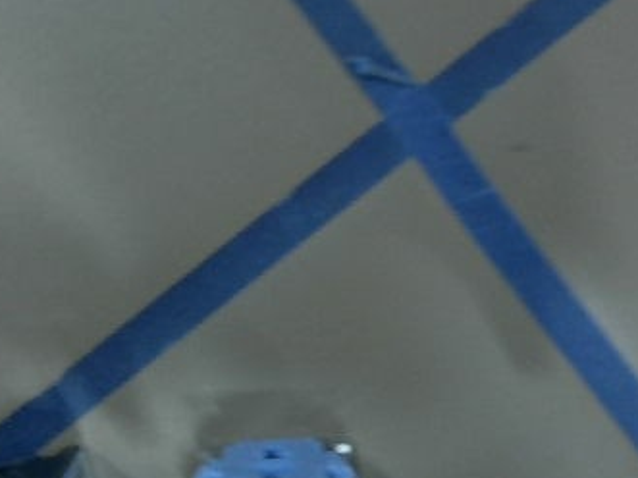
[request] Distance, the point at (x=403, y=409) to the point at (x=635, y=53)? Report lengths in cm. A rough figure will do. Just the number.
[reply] 9
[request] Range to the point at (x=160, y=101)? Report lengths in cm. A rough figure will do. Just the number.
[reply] 18
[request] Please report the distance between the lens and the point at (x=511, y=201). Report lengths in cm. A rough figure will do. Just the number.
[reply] 19
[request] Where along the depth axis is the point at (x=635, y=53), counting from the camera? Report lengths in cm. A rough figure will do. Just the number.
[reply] 19
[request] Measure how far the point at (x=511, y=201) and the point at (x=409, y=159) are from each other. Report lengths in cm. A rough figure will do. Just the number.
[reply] 2
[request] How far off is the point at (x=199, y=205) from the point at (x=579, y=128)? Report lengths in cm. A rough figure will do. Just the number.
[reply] 8
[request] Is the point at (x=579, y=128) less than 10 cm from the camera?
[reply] nope
